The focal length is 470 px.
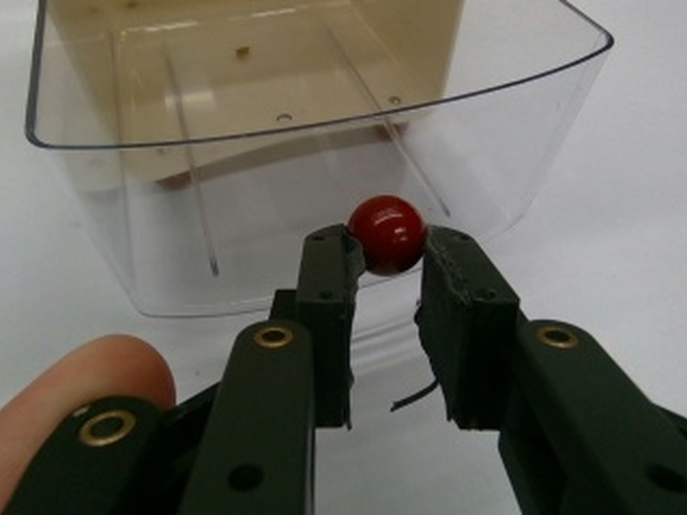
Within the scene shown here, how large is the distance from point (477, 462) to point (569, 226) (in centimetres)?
10.1

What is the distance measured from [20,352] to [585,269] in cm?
19.3

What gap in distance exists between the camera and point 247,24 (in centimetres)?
27.0

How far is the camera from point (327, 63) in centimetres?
24.7

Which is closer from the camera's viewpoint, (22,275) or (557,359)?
(557,359)

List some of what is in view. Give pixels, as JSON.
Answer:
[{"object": "clear drawer", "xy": [314, 162]}]

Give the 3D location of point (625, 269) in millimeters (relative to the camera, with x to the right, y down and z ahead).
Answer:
(104, 4, 171)

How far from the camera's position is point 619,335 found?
0.154m

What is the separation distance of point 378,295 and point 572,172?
0.351ft

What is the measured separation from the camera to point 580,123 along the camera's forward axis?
220mm

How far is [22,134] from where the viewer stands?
0.206 m

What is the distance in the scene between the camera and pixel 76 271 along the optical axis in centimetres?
16.3

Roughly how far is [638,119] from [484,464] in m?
0.187

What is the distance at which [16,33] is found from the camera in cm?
25.7

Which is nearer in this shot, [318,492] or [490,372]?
[490,372]

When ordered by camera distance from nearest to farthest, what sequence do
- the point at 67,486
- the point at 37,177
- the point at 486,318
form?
the point at 67,486 < the point at 486,318 < the point at 37,177

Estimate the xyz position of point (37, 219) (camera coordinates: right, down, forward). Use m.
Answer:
(-0.118, -0.014, 0.177)

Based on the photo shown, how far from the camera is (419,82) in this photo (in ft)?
0.768
